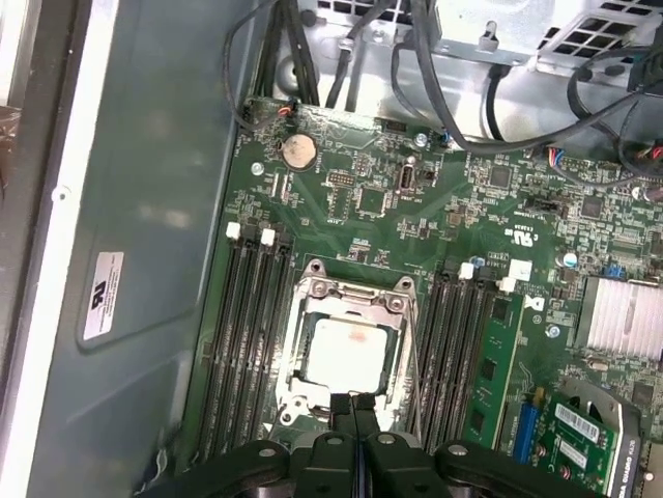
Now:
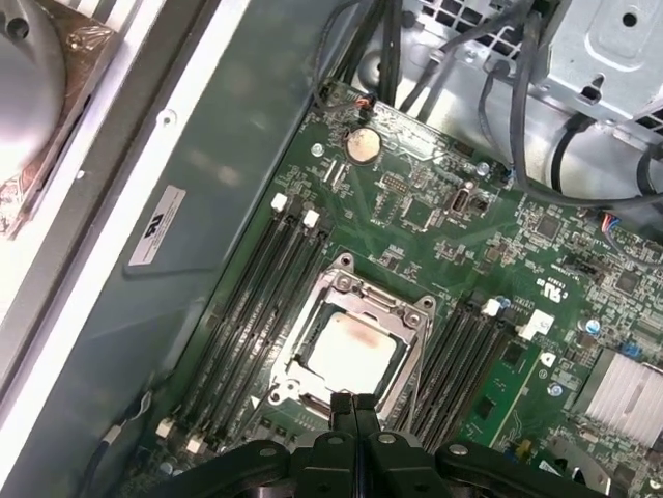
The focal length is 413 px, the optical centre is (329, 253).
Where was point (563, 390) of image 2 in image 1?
[560, 329]
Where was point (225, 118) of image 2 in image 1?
[140, 171]
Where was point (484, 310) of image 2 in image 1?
[460, 276]
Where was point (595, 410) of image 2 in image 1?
[595, 339]
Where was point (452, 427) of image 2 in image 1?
[464, 397]
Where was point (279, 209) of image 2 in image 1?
[235, 236]
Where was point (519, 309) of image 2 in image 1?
[496, 264]
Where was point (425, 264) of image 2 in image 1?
[392, 247]
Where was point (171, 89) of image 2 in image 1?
[57, 166]
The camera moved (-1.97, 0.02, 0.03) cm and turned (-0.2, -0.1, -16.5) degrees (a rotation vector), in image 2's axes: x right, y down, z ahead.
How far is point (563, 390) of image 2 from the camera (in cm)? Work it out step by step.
Same point in image 1: (560, 329)
Lens distortion: small
Corrected for the turn = (560, 329) rotated by (0.2, 0.1, 16.5) degrees = (530, 390)
Disparity in x = 530 − 563 = -33 px
Pixels from centre = 530 − 329 = 201 px
Depth = (focal length × move right − pixels from centre × move ahead) / disparity = (413 × (-1.97) − 201 × 0.03) / (-33) = (-813.61 − 6.03) / (-33) = -819.64 / (-33) = 24.8 cm
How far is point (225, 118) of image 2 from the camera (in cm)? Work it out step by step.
Same point in image 1: (140, 171)
Lens distortion: small
Corrected for the turn = (140, 171) rotated by (0.2, 0.1, 16.5) degrees = (172, 119)
Disparity in x = 172 − 225 = -53 px
Pixels from centre = 172 − 329 = -157 px
Depth = (focal length × move right − pixels from centre × move ahead) / disparity = (413 × (-1.97) − (-157) × 0.03) / (-53) = (-813.61 − (-4.71)) / (-53) = -808.9 / (-53) = 15.3 cm
